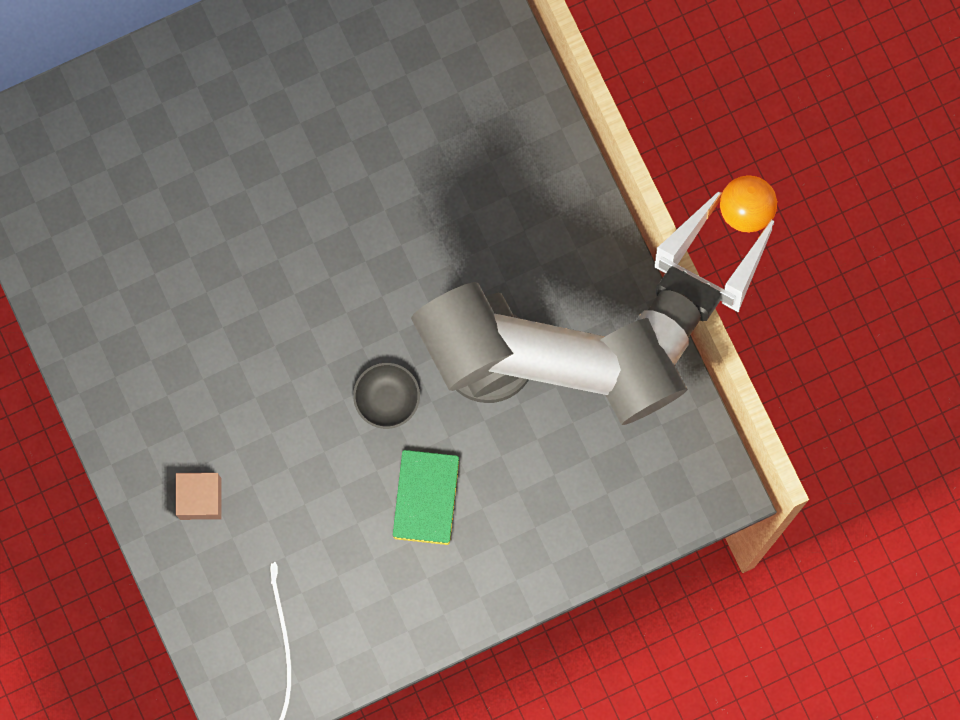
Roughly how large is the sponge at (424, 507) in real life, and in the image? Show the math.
Physical span ≈ 11.2 cm
Edge pixels: (421, 541), (430, 453)
Span in the image = √((430 − 421)² + (541 − 453)²) = 88 px
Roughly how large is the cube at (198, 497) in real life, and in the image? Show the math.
Physical span ≈ 5.8 cm
Edge pixels: (198, 473), (198, 519)
Span in the image = 519 − 473 = 46 px
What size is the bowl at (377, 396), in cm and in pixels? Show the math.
Physical span ≈ 8.5 cm
Edge pixels: (353, 396), (419, 396)
Span in the image = 419 − 353 = 66 px
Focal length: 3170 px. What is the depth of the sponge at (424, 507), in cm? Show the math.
Depth = focal length × physical span ÷ span in the image = 3170 × 11.2 ÷ 88 = 403.5 cm
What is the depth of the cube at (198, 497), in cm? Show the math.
Depth = focal length × physical span ÷ span in the image = 3170 × 5.8 ÷ 46 = 399.7 cm
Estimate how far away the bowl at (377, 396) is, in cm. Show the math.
Depth = focal length × physical span ÷ span in the image = 3170 × 8.5 ÷ 66 = 408.3 cm
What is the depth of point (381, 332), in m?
4.095
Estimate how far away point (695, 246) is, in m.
4.894
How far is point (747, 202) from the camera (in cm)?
397.5
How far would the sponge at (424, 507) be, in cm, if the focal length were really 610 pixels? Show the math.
Depth = focal length × physical span ÷ span in the image = 610 × 11.2 ÷ 88 = 77.6 cm
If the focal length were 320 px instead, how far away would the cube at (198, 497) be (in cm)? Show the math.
Depth = focal length × physical span ÷ span in the image = 320 × 5.8 ÷ 46 = 40.3 cm
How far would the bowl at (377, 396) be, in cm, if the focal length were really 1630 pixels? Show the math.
Depth = focal length × physical span ÷ span in the image = 1630 × 8.5 ÷ 66 = 209.9 cm
